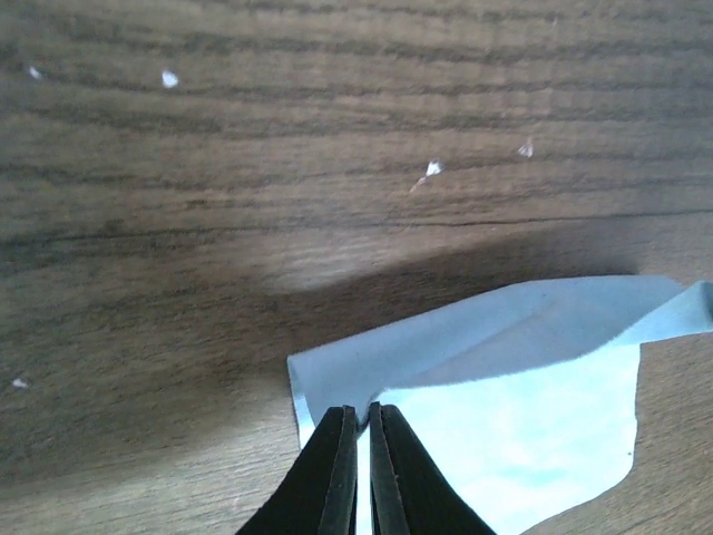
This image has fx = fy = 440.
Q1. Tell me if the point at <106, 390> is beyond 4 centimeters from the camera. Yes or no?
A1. Yes

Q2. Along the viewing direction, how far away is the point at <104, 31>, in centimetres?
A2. 8.8 centimeters

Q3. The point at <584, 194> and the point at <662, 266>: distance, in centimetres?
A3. 5.2 centimeters

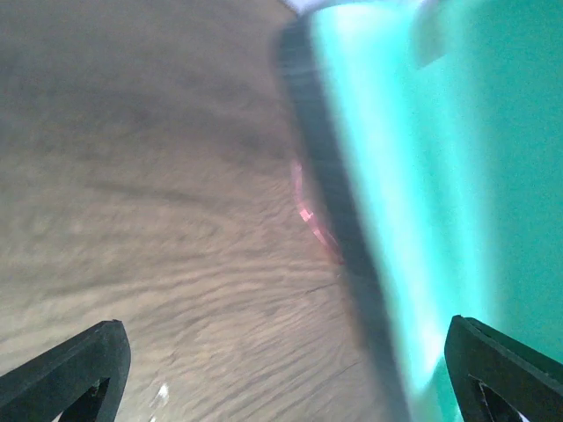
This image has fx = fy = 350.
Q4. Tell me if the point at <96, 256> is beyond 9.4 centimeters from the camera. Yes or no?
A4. Yes

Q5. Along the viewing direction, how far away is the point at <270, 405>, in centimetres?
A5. 30.9 centimeters

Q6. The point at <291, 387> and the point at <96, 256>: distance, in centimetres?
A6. 22.5 centimeters

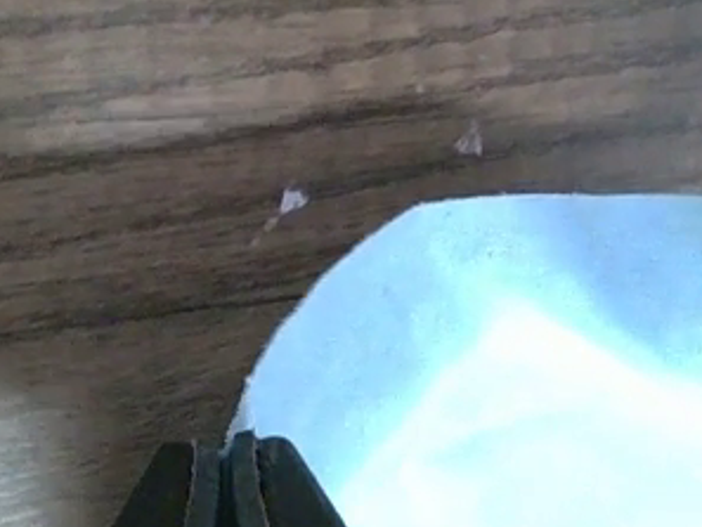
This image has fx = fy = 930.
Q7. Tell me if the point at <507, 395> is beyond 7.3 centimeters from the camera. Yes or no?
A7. Yes

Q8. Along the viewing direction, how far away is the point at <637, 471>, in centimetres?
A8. 18.3 centimeters

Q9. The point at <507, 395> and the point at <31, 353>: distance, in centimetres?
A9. 7.9 centimeters

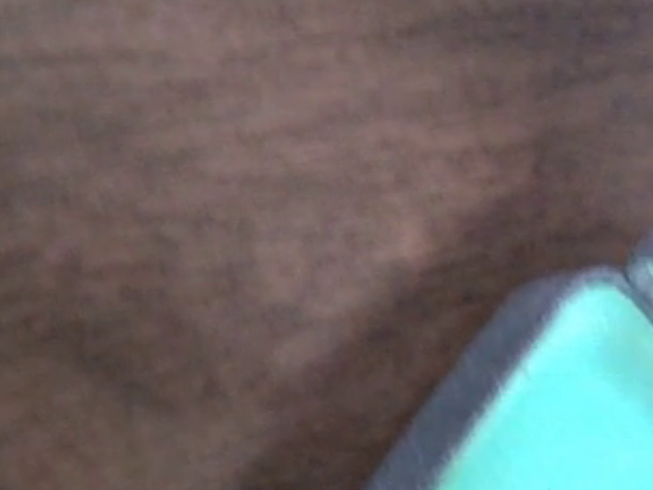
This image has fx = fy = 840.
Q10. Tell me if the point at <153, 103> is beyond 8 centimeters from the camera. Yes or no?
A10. Yes

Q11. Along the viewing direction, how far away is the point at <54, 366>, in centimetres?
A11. 10.2 centimeters

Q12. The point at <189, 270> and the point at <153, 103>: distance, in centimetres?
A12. 2.2 centimeters

